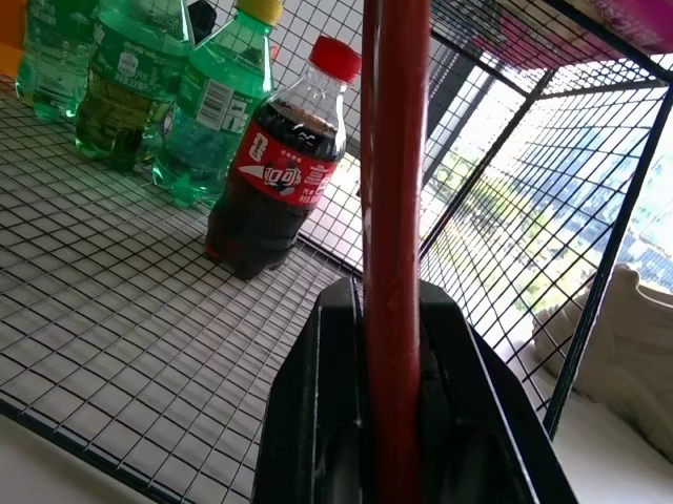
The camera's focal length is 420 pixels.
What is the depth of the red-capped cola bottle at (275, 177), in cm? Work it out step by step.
Real size: about 14.8 cm
Edge pixels: (229, 263), (347, 45)
Apparent size = sqrt((347 - 229)^2 + (263 - 45)^2) = 248 px
Distance = focal length * real size / apparent size = 420 * 14.8 / 248 = 25.1 cm
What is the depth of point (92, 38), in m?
0.285
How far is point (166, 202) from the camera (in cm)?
30.8
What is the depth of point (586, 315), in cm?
12.1
